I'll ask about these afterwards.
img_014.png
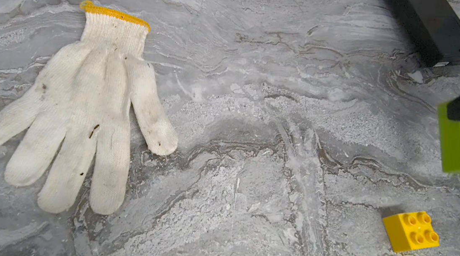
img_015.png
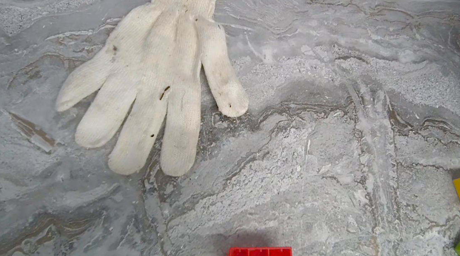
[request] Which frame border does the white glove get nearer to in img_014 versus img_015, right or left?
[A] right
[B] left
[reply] [B]
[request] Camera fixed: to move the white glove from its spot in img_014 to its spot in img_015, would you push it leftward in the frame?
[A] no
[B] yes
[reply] [A]
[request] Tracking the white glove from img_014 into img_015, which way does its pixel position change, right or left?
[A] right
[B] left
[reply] [A]
